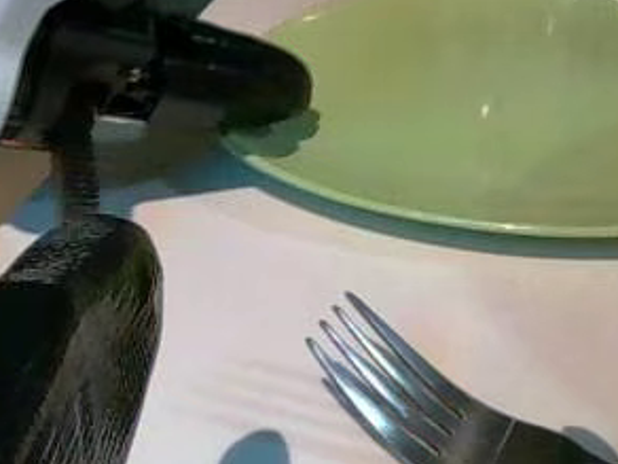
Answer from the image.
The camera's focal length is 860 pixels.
How far is the metal fork @ (485, 445) from where the picture was taken? (in centimeters) Return JSON.
Answer: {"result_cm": 17.9}
Quick one: depth of the spot at (301, 102)? (in centimeters) Return JSON.
Answer: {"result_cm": 28.7}
